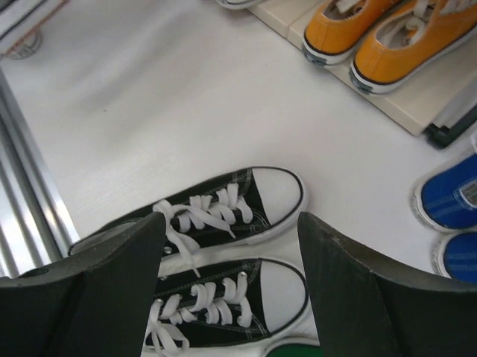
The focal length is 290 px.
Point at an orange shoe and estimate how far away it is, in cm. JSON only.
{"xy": [426, 29], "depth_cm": 32.5}
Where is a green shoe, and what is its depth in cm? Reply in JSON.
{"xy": [294, 346], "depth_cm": 28.6}
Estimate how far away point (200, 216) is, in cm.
27.8
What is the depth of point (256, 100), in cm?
40.7
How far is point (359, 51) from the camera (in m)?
0.340
